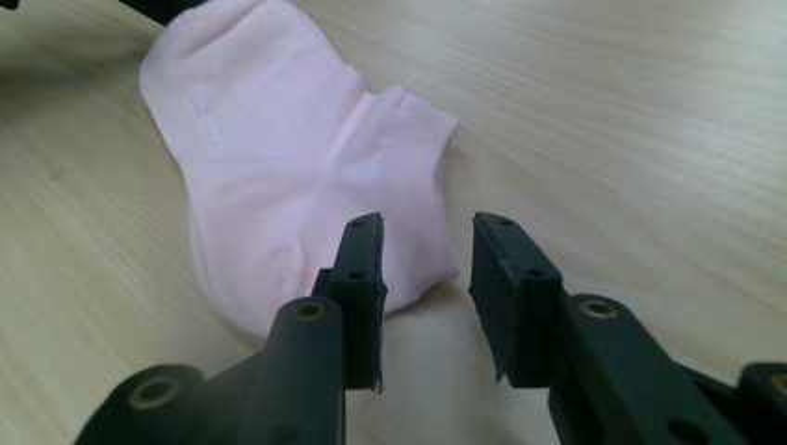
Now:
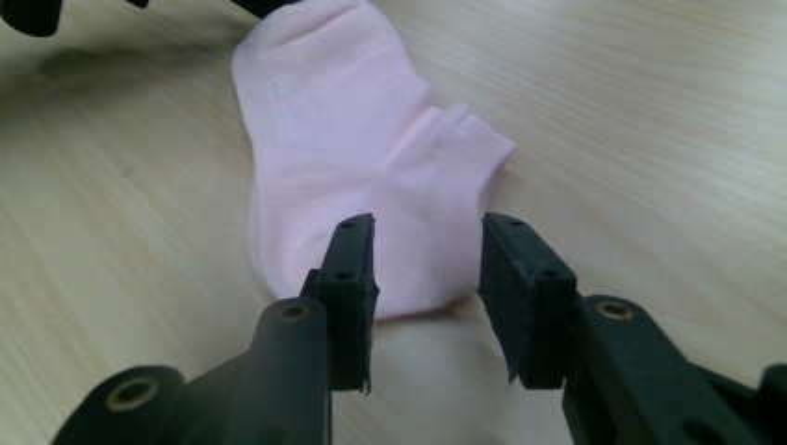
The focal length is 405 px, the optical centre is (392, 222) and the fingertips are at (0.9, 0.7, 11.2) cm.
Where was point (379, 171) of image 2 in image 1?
[325, 170]
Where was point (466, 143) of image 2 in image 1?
[410, 126]
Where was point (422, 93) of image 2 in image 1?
[353, 82]
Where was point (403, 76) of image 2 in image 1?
[330, 68]
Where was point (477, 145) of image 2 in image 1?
[421, 126]
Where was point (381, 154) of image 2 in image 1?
[323, 152]
